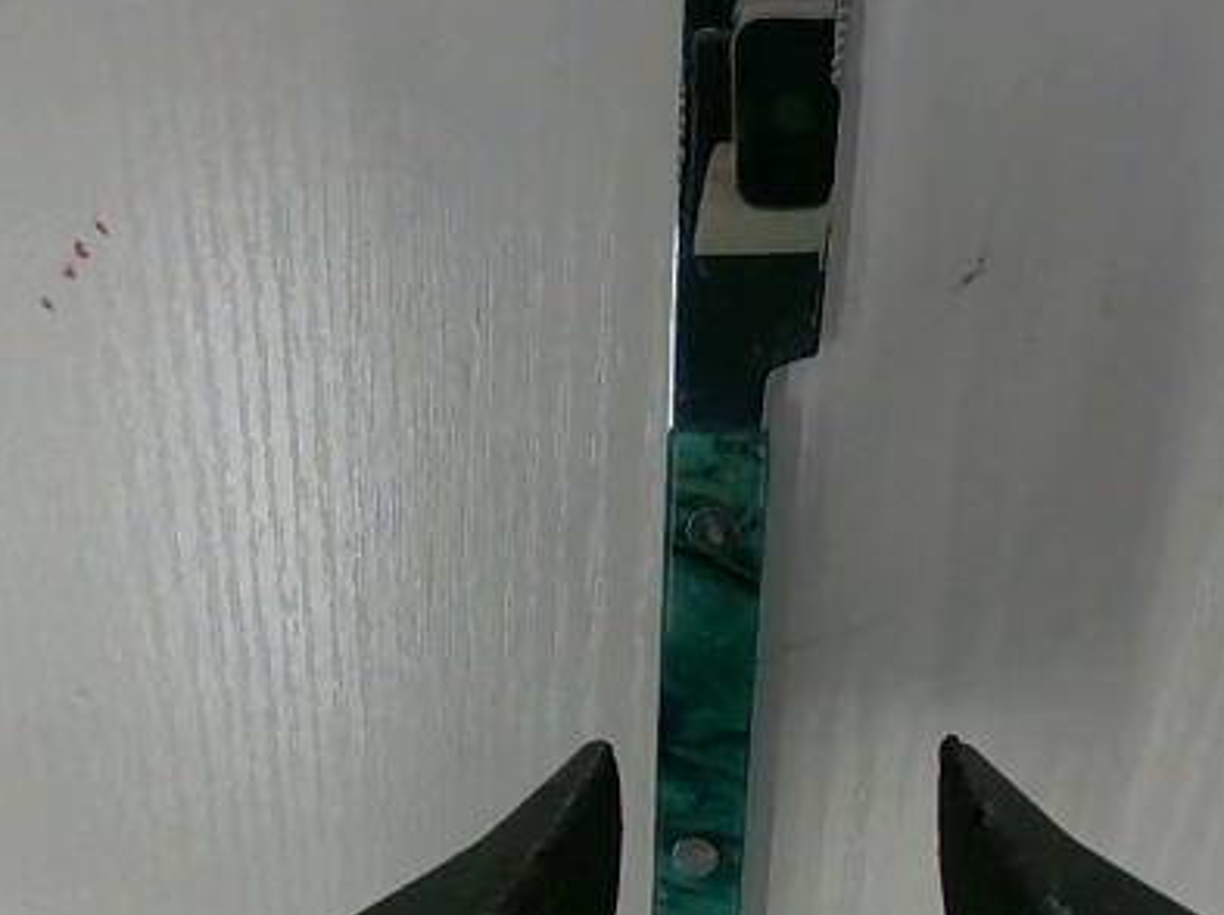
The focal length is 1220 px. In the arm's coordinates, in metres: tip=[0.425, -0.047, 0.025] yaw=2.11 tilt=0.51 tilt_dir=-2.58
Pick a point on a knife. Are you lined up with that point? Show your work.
Knife: pixel (708, 773)
Going straight down, the gripper lands at: (774, 700)
Error right in the picture ≈ -0.008 m
Error up in the picture ≈ -0.008 m
Picture right, in the arm's axes = (cos(yaw), sin(yaw)) = (cos(2.11), sin(2.11)) = (-0.513, 0.858)
Picture up, in the arm's axes = (-sin(yaw), cos(yaw)) = (-0.858, -0.513)
Move = error right × picture right + error up × picture up = -0.008 × (-0.513, 0.858) + (-0.008) × (-0.858, -0.513) = (0.011, -0.003) m
New position = tip + move = (0.425, -0.047) + (0.011, -0.003) = (0.436, -0.050) m
Distance to move = √(0.011² + (-0.003)²) = 0.011 m
Lined up (within 0.02 m)? 0.011 < 0.02, so yes
